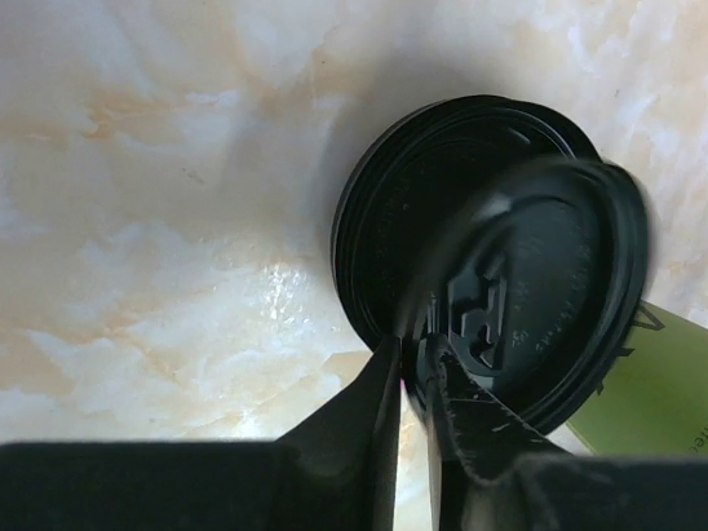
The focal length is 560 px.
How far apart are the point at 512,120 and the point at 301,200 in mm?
66

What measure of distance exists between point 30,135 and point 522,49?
0.144 meters

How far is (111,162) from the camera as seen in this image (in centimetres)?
14.4

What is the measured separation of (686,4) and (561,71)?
67 mm

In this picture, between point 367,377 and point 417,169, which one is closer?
point 367,377

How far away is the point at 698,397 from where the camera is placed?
183 mm

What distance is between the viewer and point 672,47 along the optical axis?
0.699ft

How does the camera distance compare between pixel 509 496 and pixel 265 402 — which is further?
pixel 265 402

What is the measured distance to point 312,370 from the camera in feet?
0.664

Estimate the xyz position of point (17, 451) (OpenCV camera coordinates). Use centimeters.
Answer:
(-2.0, 1.1, 3.6)

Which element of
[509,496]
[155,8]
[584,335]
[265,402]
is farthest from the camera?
[265,402]

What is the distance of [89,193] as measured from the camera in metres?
0.145

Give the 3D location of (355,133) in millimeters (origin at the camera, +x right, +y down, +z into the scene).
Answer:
(1, -40, 169)

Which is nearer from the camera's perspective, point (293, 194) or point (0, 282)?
point (0, 282)

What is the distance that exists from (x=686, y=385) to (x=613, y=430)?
0.112ft

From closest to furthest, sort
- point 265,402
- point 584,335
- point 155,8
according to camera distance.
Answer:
point 155,8 → point 584,335 → point 265,402

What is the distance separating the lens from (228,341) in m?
0.182

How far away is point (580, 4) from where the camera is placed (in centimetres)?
18.5

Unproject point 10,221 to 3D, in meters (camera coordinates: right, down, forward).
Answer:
(-0.080, -0.010, 0.140)

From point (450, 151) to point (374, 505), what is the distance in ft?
0.326

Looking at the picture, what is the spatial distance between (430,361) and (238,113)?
0.082 meters

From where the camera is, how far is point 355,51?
0.520ft

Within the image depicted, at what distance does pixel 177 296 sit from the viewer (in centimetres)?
16.7
